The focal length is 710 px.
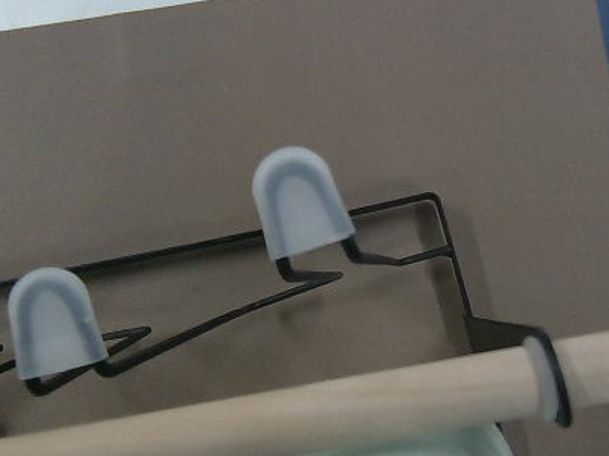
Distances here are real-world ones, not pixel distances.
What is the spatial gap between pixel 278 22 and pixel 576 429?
23.1cm

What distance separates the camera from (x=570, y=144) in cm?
31.8

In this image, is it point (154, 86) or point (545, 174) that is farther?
point (154, 86)

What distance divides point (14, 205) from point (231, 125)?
0.109 meters

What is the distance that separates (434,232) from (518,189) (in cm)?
4.3

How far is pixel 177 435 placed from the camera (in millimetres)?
138

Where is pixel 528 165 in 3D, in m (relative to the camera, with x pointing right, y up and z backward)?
(0.103, 0.029, -0.319)

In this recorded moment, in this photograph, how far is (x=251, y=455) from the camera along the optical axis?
0.451 feet

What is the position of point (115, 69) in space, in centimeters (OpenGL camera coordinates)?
(-9.1, 7.7, -34.7)

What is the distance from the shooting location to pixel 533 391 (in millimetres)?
131

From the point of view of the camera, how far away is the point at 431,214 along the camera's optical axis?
321mm

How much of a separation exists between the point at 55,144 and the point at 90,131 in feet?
0.059

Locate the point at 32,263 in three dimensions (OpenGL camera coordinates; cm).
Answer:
(-12.7, -1.6, -34.0)

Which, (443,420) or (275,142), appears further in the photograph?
(275,142)

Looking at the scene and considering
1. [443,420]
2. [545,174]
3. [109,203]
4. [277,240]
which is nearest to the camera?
[443,420]

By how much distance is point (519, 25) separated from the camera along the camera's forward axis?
32.6 centimetres

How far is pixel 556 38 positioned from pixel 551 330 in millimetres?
135

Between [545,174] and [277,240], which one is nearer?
[277,240]

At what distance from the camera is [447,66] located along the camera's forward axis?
12.92 inches

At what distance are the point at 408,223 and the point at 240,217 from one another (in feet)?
0.255

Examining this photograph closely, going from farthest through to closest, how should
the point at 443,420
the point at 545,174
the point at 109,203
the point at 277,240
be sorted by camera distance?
the point at 109,203 > the point at 545,174 > the point at 277,240 > the point at 443,420

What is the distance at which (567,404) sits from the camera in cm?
12.9

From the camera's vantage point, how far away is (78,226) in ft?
1.115
